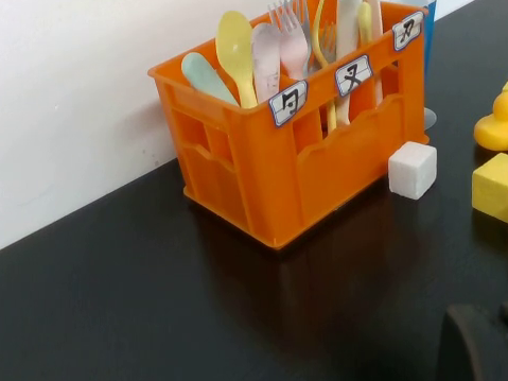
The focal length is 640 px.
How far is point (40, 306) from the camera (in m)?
0.527
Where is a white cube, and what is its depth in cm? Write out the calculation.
Pixel: (413, 165)
Edges: (412, 142), (412, 198)
Apparent span = 198 - 142 = 56 px
Physical span: about 4.9 cm
Distance = focal length * physical span / apparent span = 640 * 4.9 / 56 = 56.0 cm
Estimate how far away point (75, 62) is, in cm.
58.7
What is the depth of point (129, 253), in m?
0.563
